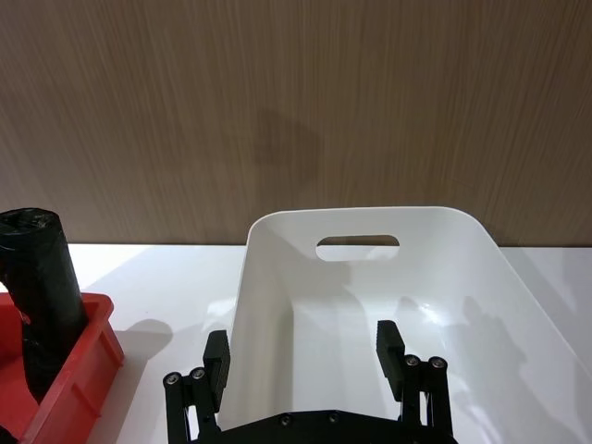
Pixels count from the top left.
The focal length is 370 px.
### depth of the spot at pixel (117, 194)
~44.8 cm

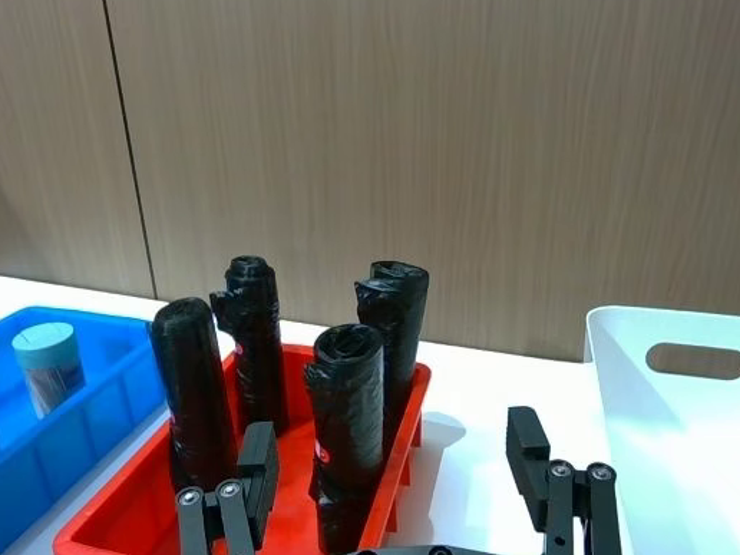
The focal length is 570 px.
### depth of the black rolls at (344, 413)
~32.7 cm

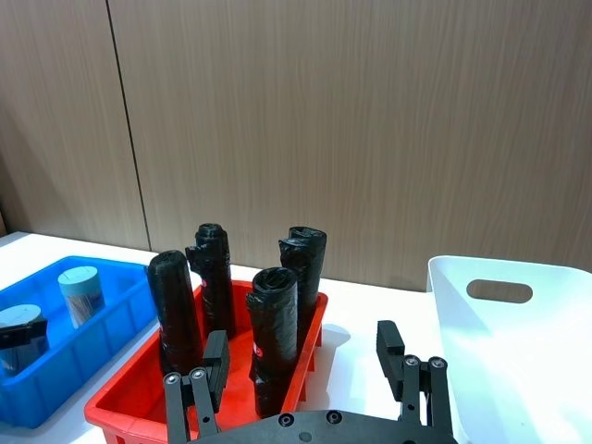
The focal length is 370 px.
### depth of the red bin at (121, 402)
~34.3 cm

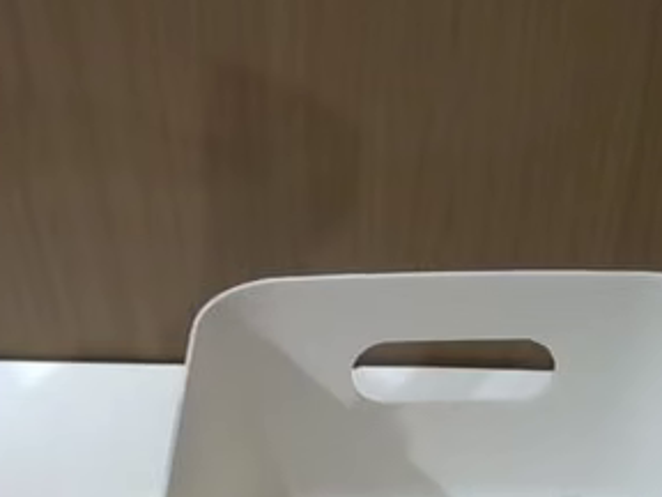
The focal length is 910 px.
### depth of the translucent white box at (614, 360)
~35.3 cm

